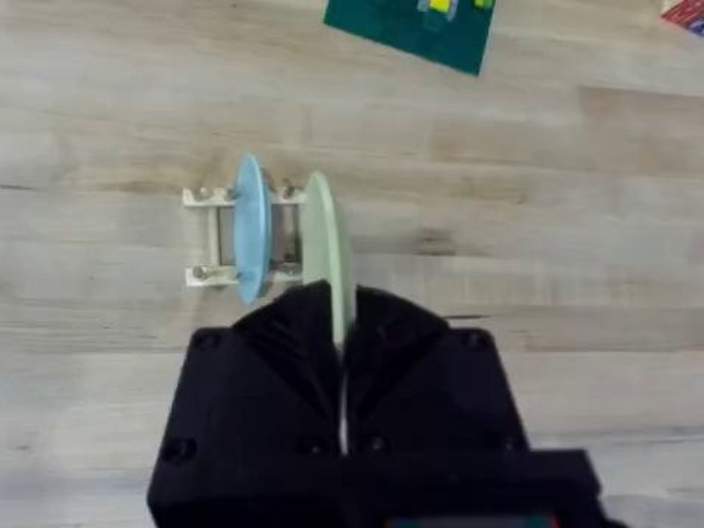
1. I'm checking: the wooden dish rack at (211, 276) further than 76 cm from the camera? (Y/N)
N
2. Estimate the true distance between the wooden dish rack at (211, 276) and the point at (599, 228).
38.6 cm
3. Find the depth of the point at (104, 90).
45.2 cm
